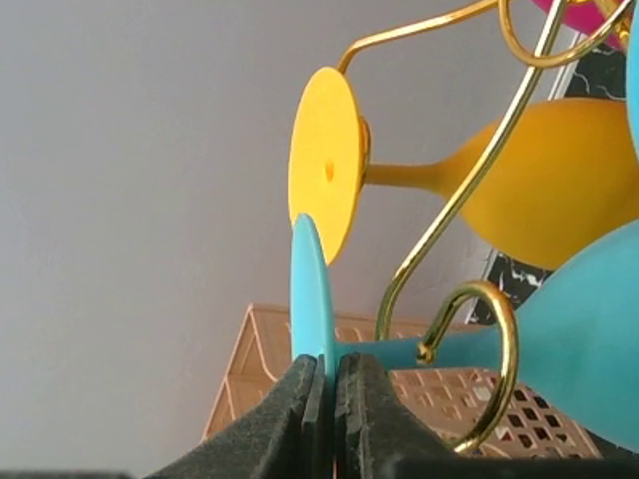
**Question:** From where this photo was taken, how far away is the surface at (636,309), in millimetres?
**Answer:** I'd say 145 mm.

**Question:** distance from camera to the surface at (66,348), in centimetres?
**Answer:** I'd say 60.9 cm.

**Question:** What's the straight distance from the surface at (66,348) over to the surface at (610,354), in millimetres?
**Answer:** Just about 563 mm.

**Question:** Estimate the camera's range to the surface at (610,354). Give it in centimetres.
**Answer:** The camera is 14.7 cm from the surface at (610,354).

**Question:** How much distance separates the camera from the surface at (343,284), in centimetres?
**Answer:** Approximately 65.9 cm.

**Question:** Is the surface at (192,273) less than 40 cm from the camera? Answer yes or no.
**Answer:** No.

